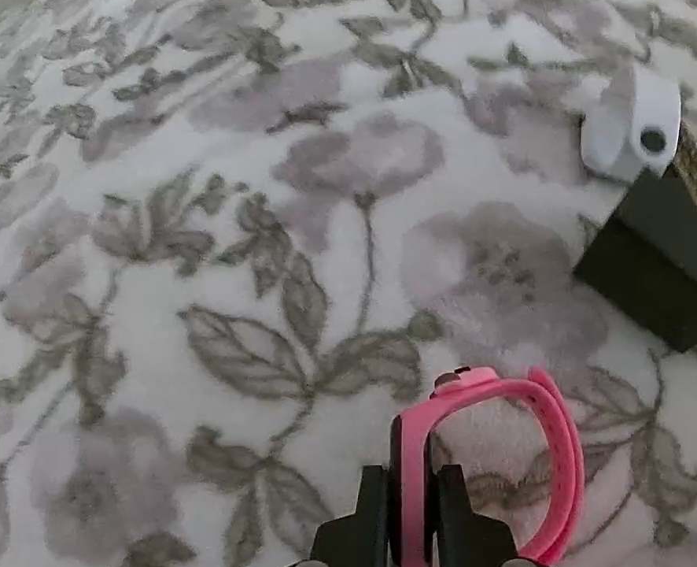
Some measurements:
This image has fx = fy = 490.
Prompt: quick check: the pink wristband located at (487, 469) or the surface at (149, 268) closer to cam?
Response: the pink wristband located at (487, 469)

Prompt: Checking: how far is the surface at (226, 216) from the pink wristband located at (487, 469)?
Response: roughly 13.8 cm

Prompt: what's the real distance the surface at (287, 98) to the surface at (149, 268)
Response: roughly 10.1 cm

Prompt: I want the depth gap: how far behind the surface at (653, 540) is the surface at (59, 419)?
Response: roughly 5.3 cm

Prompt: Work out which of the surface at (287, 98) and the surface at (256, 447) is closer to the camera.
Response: the surface at (256, 447)

